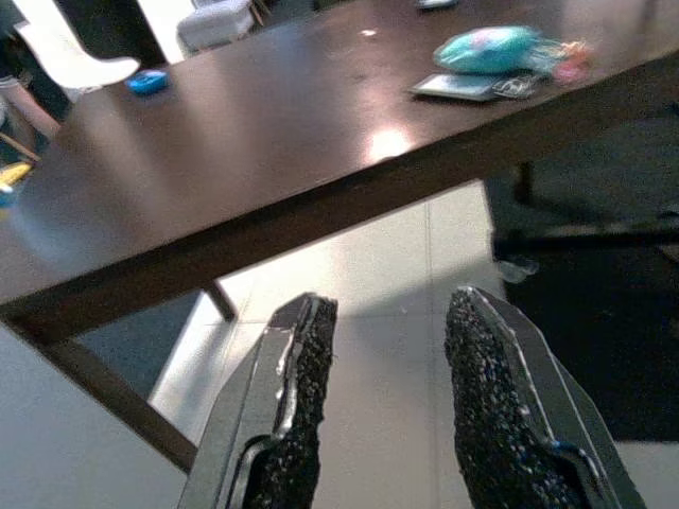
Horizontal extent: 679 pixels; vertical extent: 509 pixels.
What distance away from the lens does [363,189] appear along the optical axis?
40.8cm

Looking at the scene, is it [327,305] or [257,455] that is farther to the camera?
[327,305]

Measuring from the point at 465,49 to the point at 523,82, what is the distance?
8.1cm

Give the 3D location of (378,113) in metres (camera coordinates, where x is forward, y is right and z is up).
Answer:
(0.477, 0.038, 0.155)

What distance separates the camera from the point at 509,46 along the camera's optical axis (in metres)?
0.446

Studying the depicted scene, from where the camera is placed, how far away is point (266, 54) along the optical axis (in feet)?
2.811

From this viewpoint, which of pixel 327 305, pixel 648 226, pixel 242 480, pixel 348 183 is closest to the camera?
pixel 242 480

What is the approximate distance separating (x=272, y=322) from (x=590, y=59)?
491 mm

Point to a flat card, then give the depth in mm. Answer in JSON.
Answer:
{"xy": [455, 88], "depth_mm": 458}

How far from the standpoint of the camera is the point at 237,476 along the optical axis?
2.45 inches

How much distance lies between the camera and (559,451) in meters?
0.062

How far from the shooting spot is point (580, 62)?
0.442 meters

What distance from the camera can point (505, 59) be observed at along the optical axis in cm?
45.0

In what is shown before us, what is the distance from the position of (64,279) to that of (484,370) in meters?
0.422

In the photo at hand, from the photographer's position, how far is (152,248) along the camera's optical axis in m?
0.396

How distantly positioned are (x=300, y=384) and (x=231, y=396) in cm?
1.2

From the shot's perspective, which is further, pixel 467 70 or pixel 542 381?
pixel 467 70

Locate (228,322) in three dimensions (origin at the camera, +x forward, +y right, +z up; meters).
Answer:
(1.263, -0.338, -0.202)
